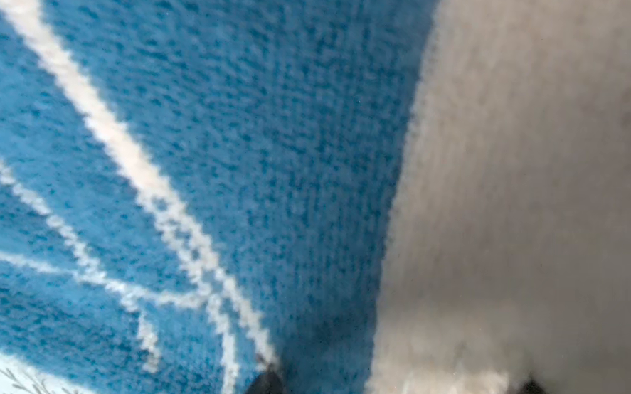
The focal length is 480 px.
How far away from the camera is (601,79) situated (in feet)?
0.191

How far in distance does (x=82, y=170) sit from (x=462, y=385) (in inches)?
3.54

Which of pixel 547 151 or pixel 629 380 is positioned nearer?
pixel 547 151

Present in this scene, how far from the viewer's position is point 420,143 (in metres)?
0.075

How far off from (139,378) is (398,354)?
3.58 inches

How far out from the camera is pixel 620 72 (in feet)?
0.186

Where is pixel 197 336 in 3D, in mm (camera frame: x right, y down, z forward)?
(-29, 32, 136)

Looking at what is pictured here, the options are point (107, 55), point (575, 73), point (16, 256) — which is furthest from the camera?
point (16, 256)

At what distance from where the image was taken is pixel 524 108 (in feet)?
0.213

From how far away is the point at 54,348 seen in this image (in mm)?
176

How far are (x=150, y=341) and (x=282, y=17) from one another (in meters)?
0.108

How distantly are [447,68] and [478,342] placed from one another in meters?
0.058

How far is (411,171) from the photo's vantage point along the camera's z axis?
3.14 inches

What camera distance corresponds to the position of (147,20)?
7.1 centimetres

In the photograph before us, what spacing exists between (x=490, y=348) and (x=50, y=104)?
9.4 cm

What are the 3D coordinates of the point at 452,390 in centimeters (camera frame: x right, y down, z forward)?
(3.2, 4.0, 11.1)

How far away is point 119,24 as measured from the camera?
74 millimetres

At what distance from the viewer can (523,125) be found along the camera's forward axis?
0.067m

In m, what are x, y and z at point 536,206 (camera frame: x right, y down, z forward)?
(0.036, 0.002, 0.075)

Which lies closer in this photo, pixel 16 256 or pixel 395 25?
pixel 395 25

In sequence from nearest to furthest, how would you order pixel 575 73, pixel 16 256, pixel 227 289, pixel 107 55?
pixel 575 73 → pixel 107 55 → pixel 227 289 → pixel 16 256

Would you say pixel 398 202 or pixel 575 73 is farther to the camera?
pixel 398 202

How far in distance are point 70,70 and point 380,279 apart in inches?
2.59
